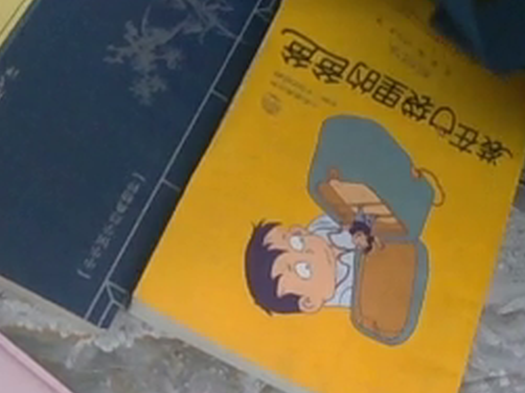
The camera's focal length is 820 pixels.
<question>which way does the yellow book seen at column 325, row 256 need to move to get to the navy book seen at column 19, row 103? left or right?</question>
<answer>Left.</answer>
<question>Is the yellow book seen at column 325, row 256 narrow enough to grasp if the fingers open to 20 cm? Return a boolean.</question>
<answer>True</answer>
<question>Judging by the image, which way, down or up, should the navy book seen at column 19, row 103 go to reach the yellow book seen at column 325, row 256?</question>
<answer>Down.</answer>
